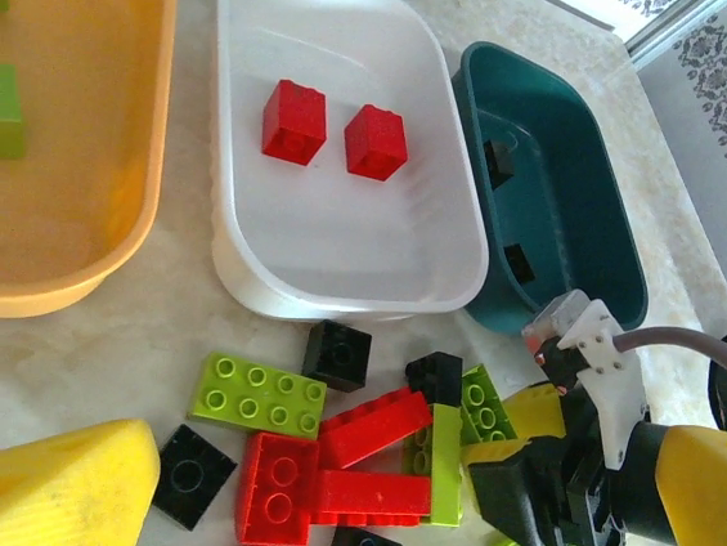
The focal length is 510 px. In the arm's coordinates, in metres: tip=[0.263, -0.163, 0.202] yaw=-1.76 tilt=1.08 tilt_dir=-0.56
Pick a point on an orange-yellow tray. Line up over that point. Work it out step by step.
Orange-yellow tray: pixel (86, 28)
Going straight down, the gripper lands at: (184, 501)
Error right in the image ≈ -0.104 m
Error up in the image ≈ 0.244 m
Image right, in the arm's axes = (cos(yaw), sin(yaw)) = (cos(-1.76), sin(-1.76)) = (-0.188, -0.982)
Image up, in the arm's axes = (-sin(yaw), cos(yaw)) = (0.982, -0.188)
Move = error right * image right + error up * image up = -0.104 * (-0.188, -0.982) + 0.244 * (0.982, -0.188) = (0.259, 0.056) m
New position = tip + move = (0.263, -0.163) + (0.259, 0.056) = (0.522, -0.107) m
Length of the move = sqrt(0.259^2 + 0.056^2) = 0.265 m
Lined up to begin with (within 0.02 m)? 0.265 >= 0.02, so no
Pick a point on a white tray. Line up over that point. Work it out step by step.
White tray: pixel (318, 241)
Going straight down, the gripper lands at: (184, 501)
Error right in the image ≈ 0.055 m
Error up in the image ≈ 0.157 m
Image right, in the arm's axes = (cos(yaw), sin(yaw)) = (cos(-1.76), sin(-1.76)) = (-0.188, -0.982)
Image up, in the arm's axes = (-sin(yaw), cos(yaw)) = (0.982, -0.188)
Move = error right * image right + error up * image up = 0.055 * (-0.188, -0.982) + 0.157 * (0.982, -0.188) = (0.144, -0.084) m
New position = tip + move = (0.263, -0.163) + (0.144, -0.084) = (0.407, -0.247) m
Length of the move = sqrt(0.144^2 + (-0.084)^2) = 0.167 m
Lined up to begin with (within 0.02 m)? 0.167 >= 0.02, so no
